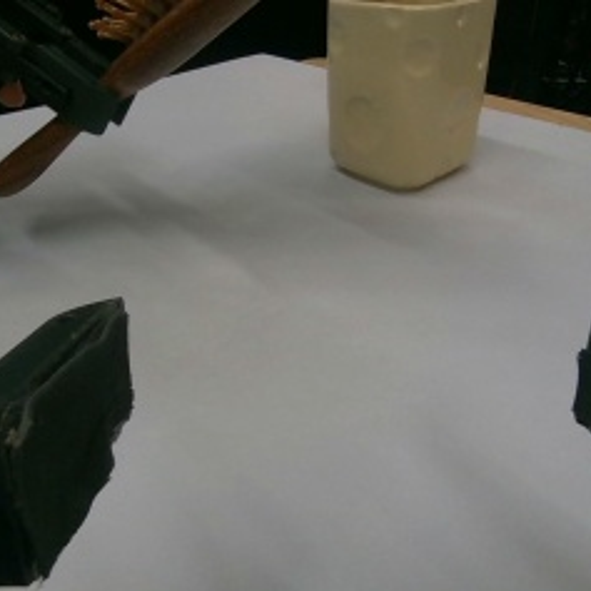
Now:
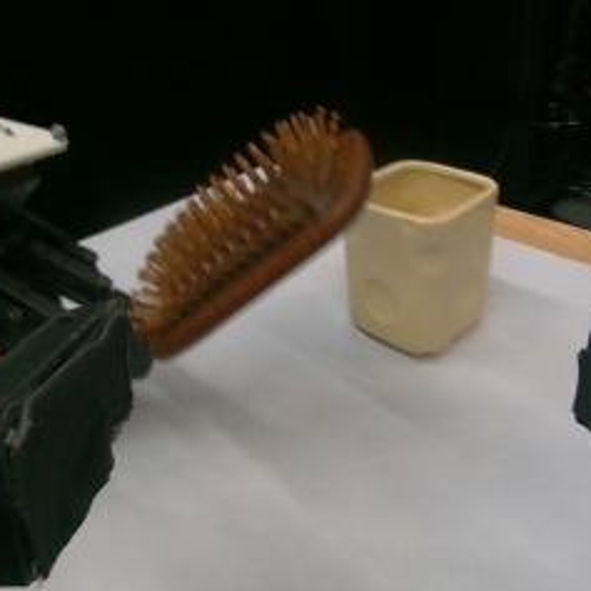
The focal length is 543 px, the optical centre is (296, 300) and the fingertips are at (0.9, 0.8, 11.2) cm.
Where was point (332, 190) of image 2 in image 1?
out of view
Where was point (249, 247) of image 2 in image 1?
out of view
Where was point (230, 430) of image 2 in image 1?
[190, 235]
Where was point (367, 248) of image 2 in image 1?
[350, 56]
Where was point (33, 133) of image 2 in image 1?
out of view
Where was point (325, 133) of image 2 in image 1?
out of view
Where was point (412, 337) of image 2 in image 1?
[393, 165]
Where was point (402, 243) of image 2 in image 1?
[388, 39]
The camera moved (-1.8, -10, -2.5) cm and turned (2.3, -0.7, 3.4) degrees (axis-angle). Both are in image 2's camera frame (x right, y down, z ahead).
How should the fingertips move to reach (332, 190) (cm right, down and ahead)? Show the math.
In image 1: out of view, so can't triangulate
Depth by eye ≈ 19.3 cm
Right of the camera = (x − centre x) × depth ÷ focal length = (332 − 296) × 19.3 ÷ 543 = 1.3 cm
Down from the camera = (y − centre y) × depth ÷ focal length = (190 − 300) × 19.3 ÷ 543 = -3.9 cm
From the fingertips = (right, down, depth) − fingertips = (1.3, -3.9, 19.3) − (0.9, 0.8, 11.2) = (0.4, -4.7, 8.1) cm
Between the fingers? no
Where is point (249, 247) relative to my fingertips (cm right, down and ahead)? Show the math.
In image 1: out of view, so can't triangulate
Depth by eye ≈ 20.3 cm
Right of the camera = (x − centre x) × depth ÷ focal length = (249 − 296) × 20.3 ÷ 543 = -1.8 cm
Down from the camera = (y − centre y) × depth ÷ focal length = (247 − 300) × 20.3 ÷ 543 = -2.0 cm
From the fingertips = (right, down, depth) − fingertips = (-1.8, -2.0, 20.3) − (0.9, 0.8, 11.2) = (-2.7, -2.8, 9.1) cm
Between the fingers? no
